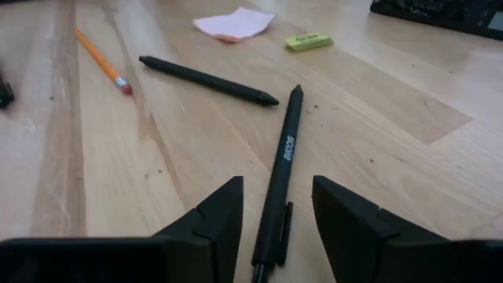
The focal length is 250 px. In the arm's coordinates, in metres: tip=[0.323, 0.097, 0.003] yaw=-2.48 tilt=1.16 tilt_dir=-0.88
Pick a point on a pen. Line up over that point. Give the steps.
Pen: at (277, 197)
Where the gripper would land: (277, 205)
Offset right in the image ≈ -0.001 m
Offset up in the image ≈ 0.004 m
Image right, in the arm's axes = (cos(yaw), sin(yaw)) = (cos(-2.48), sin(-2.48)) = (-0.789, -0.614)
Image up, in the arm's axes = (-sin(yaw), cos(yaw)) = (0.614, -0.789)
Move = offset right · image right + offset up · image up = -0.001 · (-0.789, -0.614) + 0.004 · (0.614, -0.789) = (0.003, -0.003) m
New position = tip + move = (0.323, 0.097) + (0.003, -0.003) = (0.326, 0.094) m
Length of the move = √(0.003² + (-0.003)²) = 0.004 m
Lined up already (within 0.02 m)? 0.004 < 0.02, so yes
